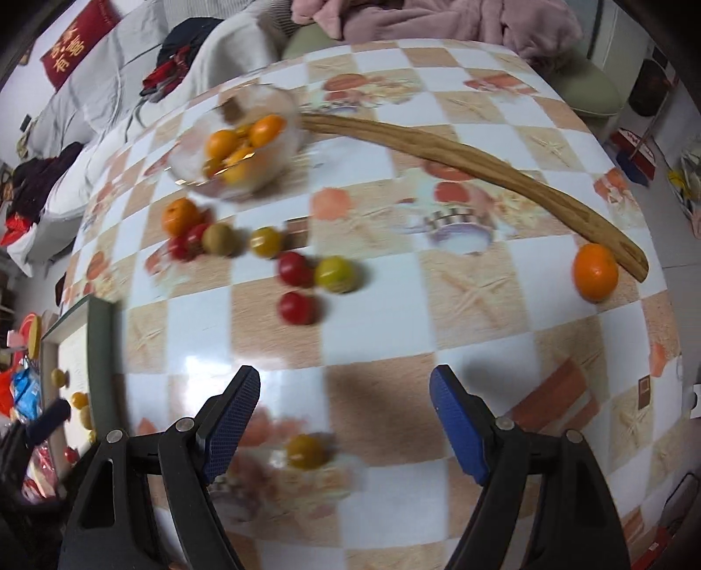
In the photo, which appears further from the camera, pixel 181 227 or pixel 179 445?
pixel 181 227

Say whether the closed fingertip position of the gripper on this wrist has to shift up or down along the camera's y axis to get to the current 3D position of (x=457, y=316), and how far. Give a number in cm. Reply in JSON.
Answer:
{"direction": "up", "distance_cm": 2.6}

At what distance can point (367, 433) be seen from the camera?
0.461ft

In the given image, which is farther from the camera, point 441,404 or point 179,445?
point 441,404

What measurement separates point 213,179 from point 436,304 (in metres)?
0.171

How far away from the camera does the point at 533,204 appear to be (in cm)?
15.9

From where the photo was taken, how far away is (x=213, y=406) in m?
0.081

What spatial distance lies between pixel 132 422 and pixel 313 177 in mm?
271

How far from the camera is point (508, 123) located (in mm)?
184

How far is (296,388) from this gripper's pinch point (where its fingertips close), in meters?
0.043

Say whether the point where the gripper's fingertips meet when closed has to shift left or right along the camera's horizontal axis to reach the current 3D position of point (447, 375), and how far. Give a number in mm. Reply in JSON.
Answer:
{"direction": "right", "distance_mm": 41}

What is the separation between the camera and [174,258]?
196 millimetres

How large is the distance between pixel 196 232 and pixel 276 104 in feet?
0.473

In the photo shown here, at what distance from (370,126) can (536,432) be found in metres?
0.259

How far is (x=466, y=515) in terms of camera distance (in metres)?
0.112

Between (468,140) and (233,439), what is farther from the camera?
(468,140)

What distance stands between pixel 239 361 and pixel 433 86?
1.062ft

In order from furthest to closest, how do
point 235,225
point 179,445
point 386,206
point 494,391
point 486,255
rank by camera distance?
point 235,225 > point 386,206 > point 486,255 > point 494,391 > point 179,445

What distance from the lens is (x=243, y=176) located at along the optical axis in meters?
0.170

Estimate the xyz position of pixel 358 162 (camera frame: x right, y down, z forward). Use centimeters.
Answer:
(1.2, -11.0, 19.6)

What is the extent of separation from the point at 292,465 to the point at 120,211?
37.4cm

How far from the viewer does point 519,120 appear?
183mm

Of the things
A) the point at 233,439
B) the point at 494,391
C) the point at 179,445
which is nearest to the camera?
the point at 179,445

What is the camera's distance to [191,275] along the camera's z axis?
0.196m

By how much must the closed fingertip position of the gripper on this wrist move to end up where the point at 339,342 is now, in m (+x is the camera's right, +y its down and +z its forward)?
(-0.004, -0.011, 0.030)

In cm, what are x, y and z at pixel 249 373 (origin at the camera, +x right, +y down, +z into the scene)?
(-3.9, 3.1, 10.4)

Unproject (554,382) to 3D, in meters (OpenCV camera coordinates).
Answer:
(0.131, 0.052, 0.125)
